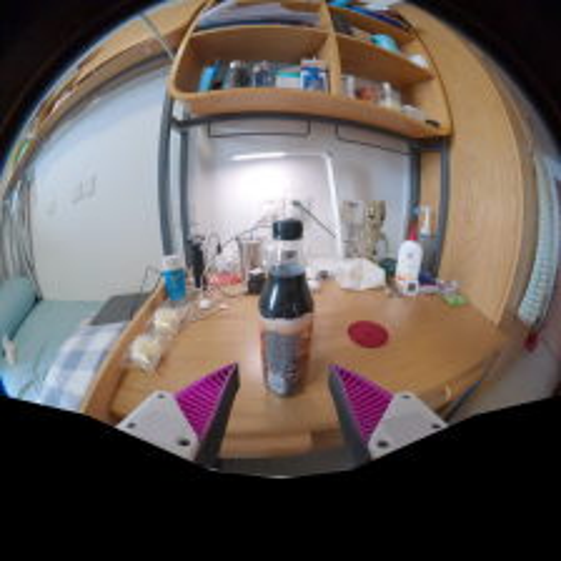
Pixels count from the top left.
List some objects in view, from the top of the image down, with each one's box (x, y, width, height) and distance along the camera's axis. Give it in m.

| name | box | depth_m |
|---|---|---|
| wooden shelf | [183, 88, 258, 50] | 0.401 |
| beige figurine | [358, 200, 30, 63] | 0.611 |
| dark soda bottle | [258, 218, 55, 178] | 0.227 |
| white bottle with red cap | [396, 223, 27, 63] | 0.586 |
| metal cup | [235, 238, 25, 42] | 0.610 |
| blue bottle | [163, 255, 25, 51] | 0.480 |
| white tissue pack | [336, 258, 50, 33] | 0.598 |
| gray laptop | [90, 293, 60, 33] | 0.638 |
| wrapped cream-colored bun | [153, 308, 27, 28] | 0.392 |
| red round coaster | [348, 321, 40, 27] | 0.418 |
| wrapped cream-colored bun | [130, 333, 35, 40] | 0.304 |

